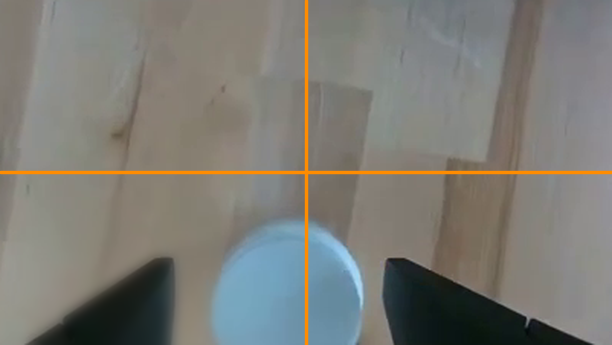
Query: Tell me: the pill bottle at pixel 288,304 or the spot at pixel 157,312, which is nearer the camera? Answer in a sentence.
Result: The spot at pixel 157,312 sits closer.
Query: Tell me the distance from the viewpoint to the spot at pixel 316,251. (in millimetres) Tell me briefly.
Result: Somewhere near 117 millimetres.
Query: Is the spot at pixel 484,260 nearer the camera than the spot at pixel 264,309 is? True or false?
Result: false
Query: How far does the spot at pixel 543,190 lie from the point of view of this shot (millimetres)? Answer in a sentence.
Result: Its depth is about 187 millimetres.
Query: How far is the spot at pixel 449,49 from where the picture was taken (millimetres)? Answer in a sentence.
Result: Its depth is about 190 millimetres.
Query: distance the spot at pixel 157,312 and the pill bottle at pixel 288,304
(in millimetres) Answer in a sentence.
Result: I get 39 millimetres.
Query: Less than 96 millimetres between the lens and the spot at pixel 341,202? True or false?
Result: false
